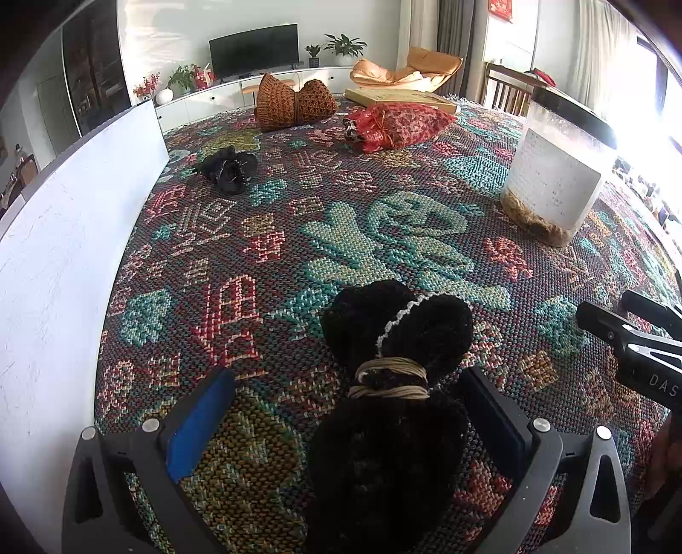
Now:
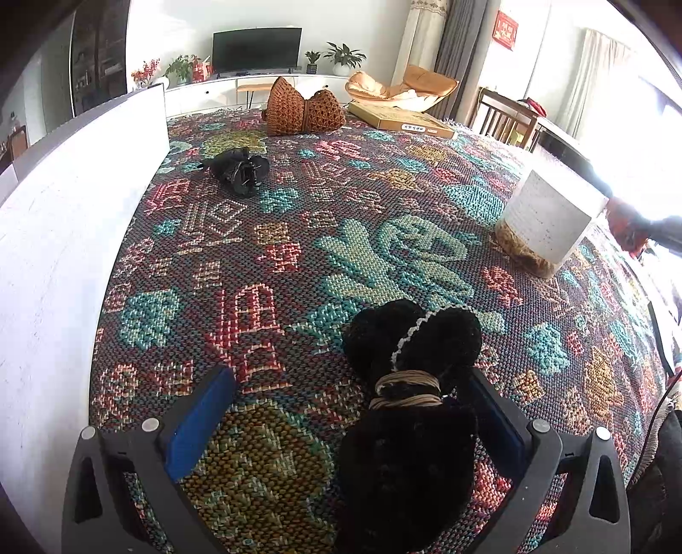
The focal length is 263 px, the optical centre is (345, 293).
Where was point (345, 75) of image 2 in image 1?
[348, 64]
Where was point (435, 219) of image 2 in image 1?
[431, 192]
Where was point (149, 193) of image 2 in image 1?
[149, 203]
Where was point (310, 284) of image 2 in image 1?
[291, 270]
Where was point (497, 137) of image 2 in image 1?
[508, 111]
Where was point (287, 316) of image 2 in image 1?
[267, 304]
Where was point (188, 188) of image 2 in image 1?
[184, 193]
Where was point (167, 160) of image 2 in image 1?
[167, 169]
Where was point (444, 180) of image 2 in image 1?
[444, 153]
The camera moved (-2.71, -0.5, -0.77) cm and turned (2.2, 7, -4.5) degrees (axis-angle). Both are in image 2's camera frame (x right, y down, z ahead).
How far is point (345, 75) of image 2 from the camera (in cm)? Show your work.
Match in image 1: (348, 64)
Lens distortion: too large to triangulate
Depth ≈ 201.1 cm
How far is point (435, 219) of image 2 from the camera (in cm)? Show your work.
Match in image 1: (431, 192)
Lens distortion: too large to triangulate
Depth ≈ 21.7 cm
